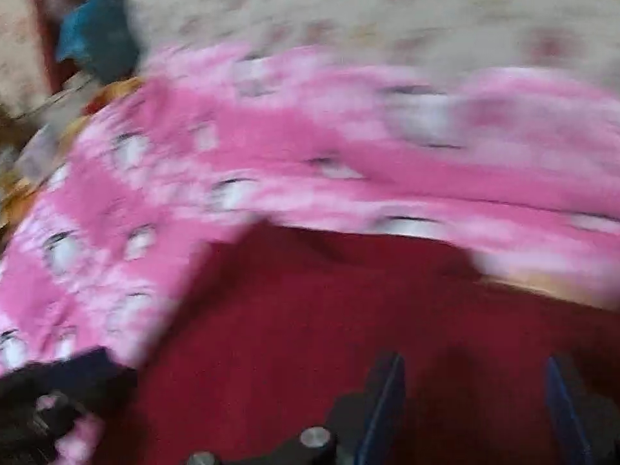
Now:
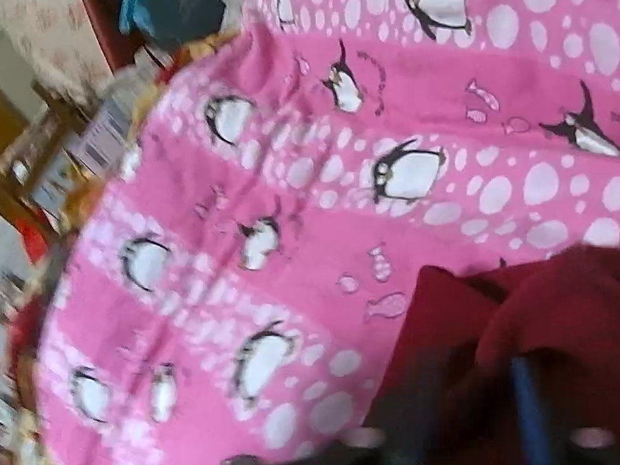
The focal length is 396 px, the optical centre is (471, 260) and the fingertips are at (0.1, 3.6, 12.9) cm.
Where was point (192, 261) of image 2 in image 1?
[95, 253]
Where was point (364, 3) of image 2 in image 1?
[224, 70]
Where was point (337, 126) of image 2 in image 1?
[199, 160]
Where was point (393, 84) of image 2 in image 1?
[236, 132]
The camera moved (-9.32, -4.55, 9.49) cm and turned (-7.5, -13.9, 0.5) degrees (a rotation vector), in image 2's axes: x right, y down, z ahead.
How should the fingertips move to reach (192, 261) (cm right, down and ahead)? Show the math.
Same point in image 1: (95, 253)
Lens distortion: large, but it has little effect on this depth
Without the rotation = (95, 253) rotated by (7.5, 13.9, -0.5) degrees = (243, 208)
Shift in y = 208 − 261 = -53 px
Pixels from centre = 208 − 260 = -52 px
Depth = (focal length × move down − pixels from centre × move ahead) ÷ shift = (396 × (-4.55) − (-52) × 9.49) ÷ (-53) = (-1801.8 − (-493.48)) ÷ (-53) = -1308.32 ÷ (-53) = 24.7 cm
Right of the camera ≈ -21.1 cm
Down from the camera ≈ 0.0 cm
Offset = (right, down, depth) − fingertips = (-21.1, 0.0, 24.7) − (0.1, 3.6, 12.9) = (-21.2, -3.6, 11.8) cm
Between the fingers? no
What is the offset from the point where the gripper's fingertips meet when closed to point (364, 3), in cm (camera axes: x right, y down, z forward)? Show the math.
Same point in image 1: (224, 70)
Lens distortion: too large to triangulate
Estimated depth ≈ 22.3 cm
Right of the camera ≈ -7.3 cm
Down from the camera ≈ -17.7 cm
Offset = (right, down, depth) − fingertips = (-7.3, -17.7, 22.3) − (0.1, 3.6, 12.9) = (-7.4, -21.3, 9.4) cm
Between the fingers? no
